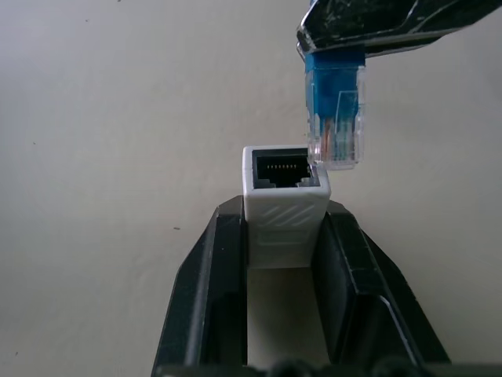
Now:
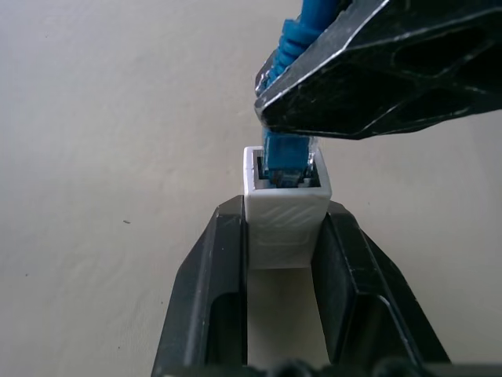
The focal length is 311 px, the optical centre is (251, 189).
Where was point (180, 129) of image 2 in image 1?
[195, 122]
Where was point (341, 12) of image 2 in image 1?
out of view
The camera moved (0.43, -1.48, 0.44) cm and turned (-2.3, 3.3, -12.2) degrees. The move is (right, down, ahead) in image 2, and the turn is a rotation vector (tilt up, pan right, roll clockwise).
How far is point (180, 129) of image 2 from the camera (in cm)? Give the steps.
Match in image 1: (195, 122)
Lens distortion: small
With the camera's turn undone = (195, 122) rotated by (2.3, -3.3, 12.2) degrees = (193, 96)
Disparity in y = 96 - 129 = -33 px
Pixels from centre = 96 - 189 = -93 px
Depth = (focal length × move down - pixels from centre × move ahead) / disparity = (311 × (-1.48) - (-93) × 0.44) / (-33) = (-460.28 - (-40.92)) / (-33) = -419.36 / (-33) = 12.7 cm
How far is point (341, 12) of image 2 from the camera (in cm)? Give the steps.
Match in image 1: out of view, so can't triangulate
Estimated depth ≈ 5.8 cm
